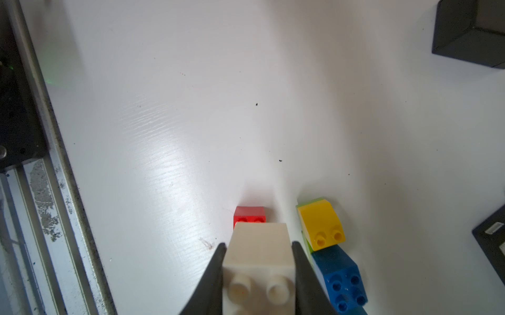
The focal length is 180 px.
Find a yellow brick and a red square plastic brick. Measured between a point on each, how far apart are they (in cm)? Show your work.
Yellow brick: pixel (321, 224), depth ~ 16.7 cm
Red square plastic brick: pixel (246, 213), depth ~ 18.1 cm
Gap across the image ~ 7.2 cm
Depth gap = 18.1 - 16.7 = 1.4 cm
Straight-line distance = sqrt(gap across the image**2 + depth gap**2) = sqrt(7.2**2 + 1.4**2) = 7.3 cm
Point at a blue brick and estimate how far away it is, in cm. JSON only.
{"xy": [337, 267], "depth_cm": 15.5}
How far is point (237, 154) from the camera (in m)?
0.209
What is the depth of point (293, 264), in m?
0.074
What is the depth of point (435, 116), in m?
0.227
